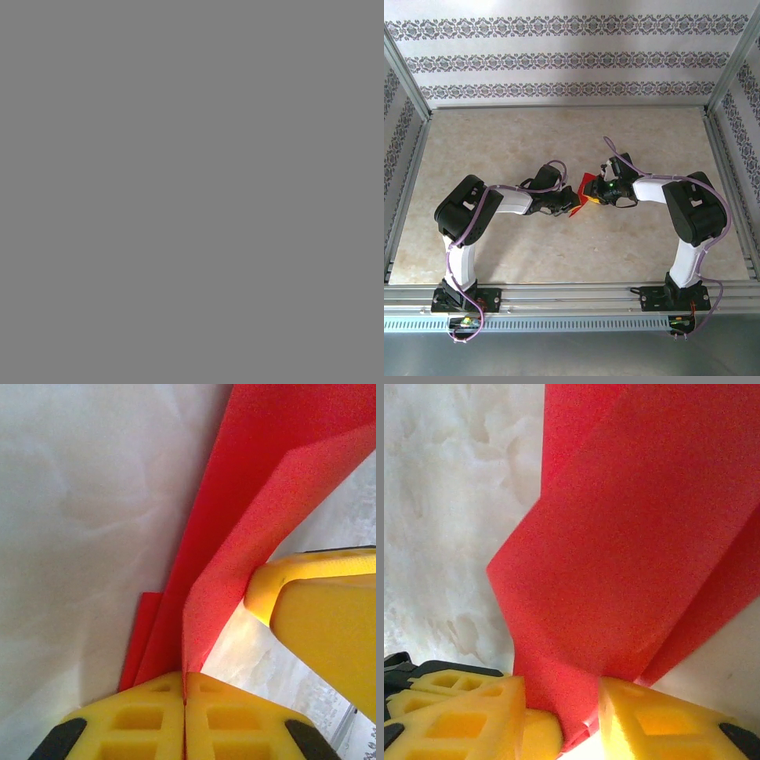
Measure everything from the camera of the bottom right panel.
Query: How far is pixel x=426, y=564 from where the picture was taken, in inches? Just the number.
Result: 7.5
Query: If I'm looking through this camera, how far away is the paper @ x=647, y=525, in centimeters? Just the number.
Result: 6.9
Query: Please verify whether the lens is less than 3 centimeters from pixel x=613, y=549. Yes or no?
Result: no
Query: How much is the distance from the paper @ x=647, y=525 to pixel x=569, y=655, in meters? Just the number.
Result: 0.048
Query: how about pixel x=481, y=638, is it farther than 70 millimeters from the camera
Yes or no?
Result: yes
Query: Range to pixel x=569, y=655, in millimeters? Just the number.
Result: 95
